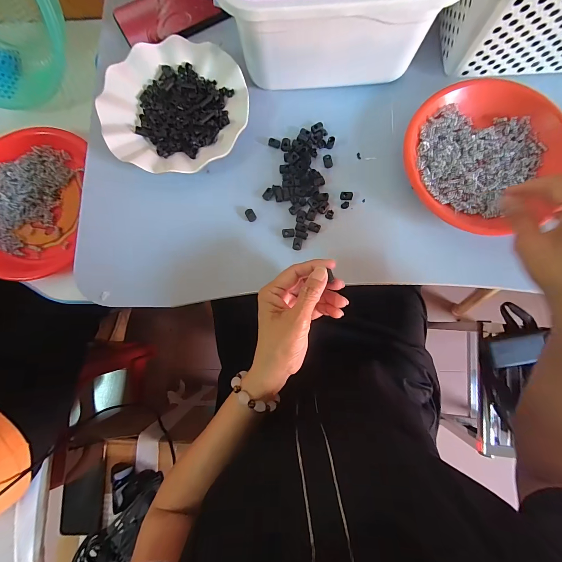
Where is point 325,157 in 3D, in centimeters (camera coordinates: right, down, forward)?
(5.8, -15.9, 36.7)

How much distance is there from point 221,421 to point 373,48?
445mm

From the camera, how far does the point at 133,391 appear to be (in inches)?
35.22

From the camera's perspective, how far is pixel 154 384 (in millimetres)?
921

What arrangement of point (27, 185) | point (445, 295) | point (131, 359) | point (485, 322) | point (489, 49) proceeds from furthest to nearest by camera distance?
point (445, 295), point (131, 359), point (485, 322), point (27, 185), point (489, 49)

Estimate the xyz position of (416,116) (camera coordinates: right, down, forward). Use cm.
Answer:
(16.9, -20.4, 35.1)

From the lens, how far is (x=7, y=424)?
0.489 meters

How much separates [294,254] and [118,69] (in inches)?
12.85

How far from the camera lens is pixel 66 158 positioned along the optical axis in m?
0.438

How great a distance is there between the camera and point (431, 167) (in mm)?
352

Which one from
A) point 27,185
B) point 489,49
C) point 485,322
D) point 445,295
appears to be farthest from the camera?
point 445,295

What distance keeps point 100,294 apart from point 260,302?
0.651ft

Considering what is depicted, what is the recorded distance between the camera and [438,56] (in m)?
0.375

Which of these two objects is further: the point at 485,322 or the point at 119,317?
the point at 119,317

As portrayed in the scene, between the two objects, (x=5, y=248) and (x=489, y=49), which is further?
(x=5, y=248)

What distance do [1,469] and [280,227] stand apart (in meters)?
0.605

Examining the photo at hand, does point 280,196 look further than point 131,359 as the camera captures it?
No

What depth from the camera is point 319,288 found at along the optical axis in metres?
0.286

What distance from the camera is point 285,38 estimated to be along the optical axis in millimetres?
304

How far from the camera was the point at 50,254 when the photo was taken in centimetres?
41.9

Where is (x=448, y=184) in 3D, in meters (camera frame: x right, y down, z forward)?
(0.207, -0.120, 0.352)

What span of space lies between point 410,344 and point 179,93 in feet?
1.757

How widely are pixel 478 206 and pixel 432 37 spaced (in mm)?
238
